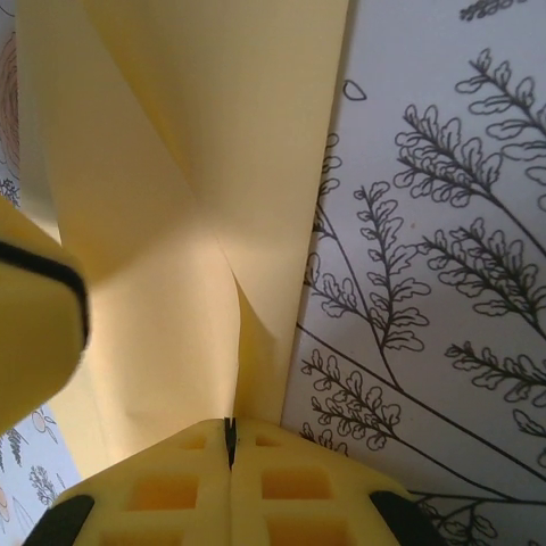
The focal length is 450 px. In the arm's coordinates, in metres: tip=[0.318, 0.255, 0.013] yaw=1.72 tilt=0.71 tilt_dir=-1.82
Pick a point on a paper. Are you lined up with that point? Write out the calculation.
Paper: at (176, 170)
Where the gripper would land if lowered vertically: (238, 436)
Gap right in the image ≈ -0.012 m
Gap up in the image ≈ 0.056 m
Image right, in the arm's axes = (cos(yaw), sin(yaw)) = (cos(1.72), sin(1.72)) = (-0.149, 0.989)
Image up, in the arm's axes = (-sin(yaw), cos(yaw)) = (-0.989, -0.149)
Move = gap right × image right + gap up × image up = -0.012 × (-0.149, 0.989) + 0.056 × (-0.989, -0.149) = (-0.054, -0.020) m
Target = tip + move = (0.318, 0.255) + (-0.054, -0.020) = (0.264, 0.235) m
Distance to move = √((-0.054)² + (-0.020)²) = 0.058 m
Lined up (within 0.02 m)? 0.058 ≥ 0.02, so no
